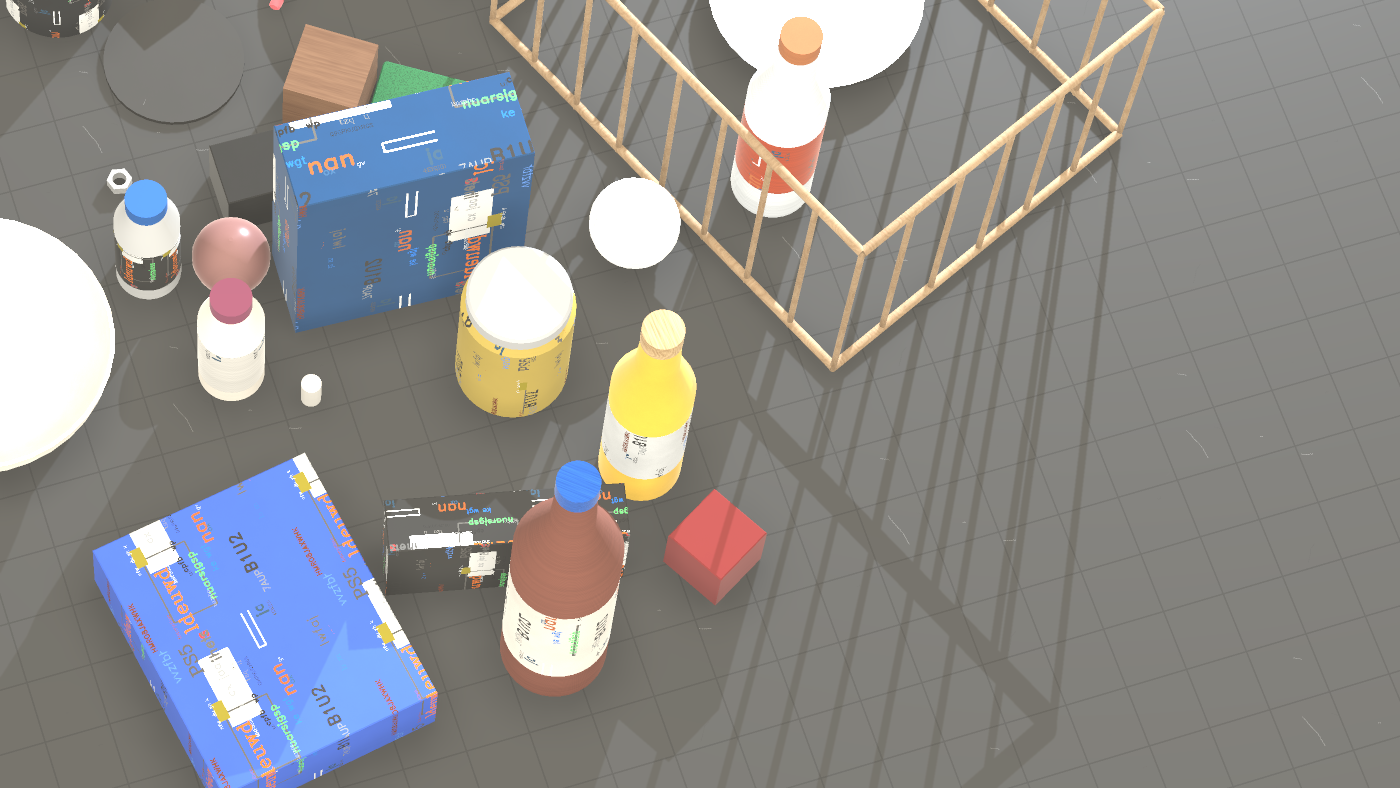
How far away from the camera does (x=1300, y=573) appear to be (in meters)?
3.71

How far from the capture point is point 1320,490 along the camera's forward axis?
12.262 ft

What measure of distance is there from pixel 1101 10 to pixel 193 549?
766 millimetres

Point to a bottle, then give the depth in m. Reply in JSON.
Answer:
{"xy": [147, 241], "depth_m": 3.643}

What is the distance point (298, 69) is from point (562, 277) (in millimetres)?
283

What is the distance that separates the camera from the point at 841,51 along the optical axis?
151.44 inches

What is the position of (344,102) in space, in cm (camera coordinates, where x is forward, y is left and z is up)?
(373.9, 25.9, 21.2)

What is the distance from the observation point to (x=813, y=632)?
366.1 cm

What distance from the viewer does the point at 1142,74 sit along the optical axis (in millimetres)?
3748

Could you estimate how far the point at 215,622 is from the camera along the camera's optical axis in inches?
140.39

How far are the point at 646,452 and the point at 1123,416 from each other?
374 mm

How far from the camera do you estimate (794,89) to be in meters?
3.63

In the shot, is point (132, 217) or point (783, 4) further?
point (783, 4)

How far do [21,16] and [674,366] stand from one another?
23.90 inches

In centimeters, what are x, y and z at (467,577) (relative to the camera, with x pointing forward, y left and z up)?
(363.1, 16.4, -13.0)

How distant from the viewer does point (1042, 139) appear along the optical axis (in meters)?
3.83

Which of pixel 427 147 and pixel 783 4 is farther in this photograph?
pixel 783 4

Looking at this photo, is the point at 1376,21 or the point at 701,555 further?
the point at 1376,21
